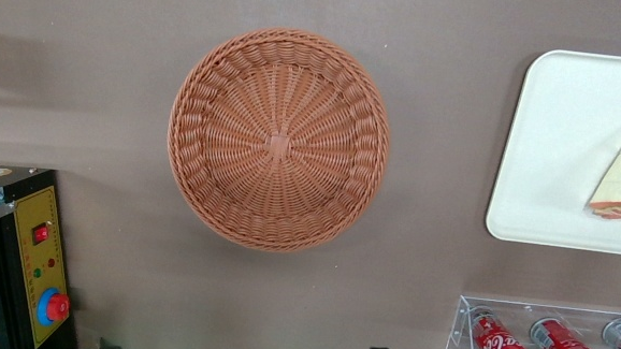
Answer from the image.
Question: Does the right half of the photo contain more or less of the plastic-wrapped triangular white-bread sandwich than the left half?
1) less
2) more
Answer: 2) more

Question: To get the plastic-wrapped triangular white-bread sandwich more centred, should the arm rotate the camera a bit left?
1) no
2) yes
Answer: 1) no

